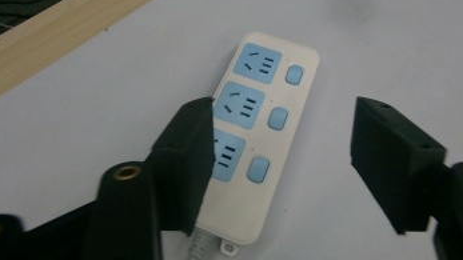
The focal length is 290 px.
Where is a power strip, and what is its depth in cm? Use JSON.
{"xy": [264, 87], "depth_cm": 23.5}
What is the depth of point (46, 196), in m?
0.224
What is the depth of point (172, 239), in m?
0.210
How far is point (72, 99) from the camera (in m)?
0.261
